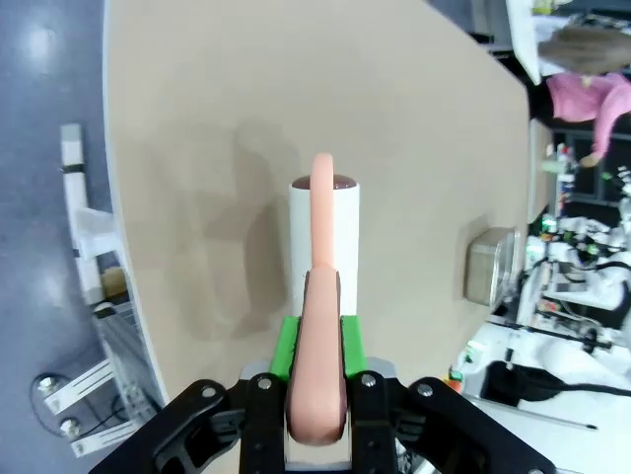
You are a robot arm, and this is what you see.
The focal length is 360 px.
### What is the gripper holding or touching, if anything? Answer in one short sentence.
The gripper is holding a long, pinkish-orange object with a thick rounded end and a narrower end.

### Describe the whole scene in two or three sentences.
A black gripper with green pads reaches over a tan tabletop, where a white cylinder and a shiny metal container sit. Around the table are a grey floor and a cluttered workspace with cables and equipment. A person in a pink top is partly visible in the background.

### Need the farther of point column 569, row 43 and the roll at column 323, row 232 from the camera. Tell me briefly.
It would be point column 569, row 43.

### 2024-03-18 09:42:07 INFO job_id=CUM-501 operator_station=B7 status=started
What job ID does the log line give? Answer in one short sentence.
The job ID is CUM-501.

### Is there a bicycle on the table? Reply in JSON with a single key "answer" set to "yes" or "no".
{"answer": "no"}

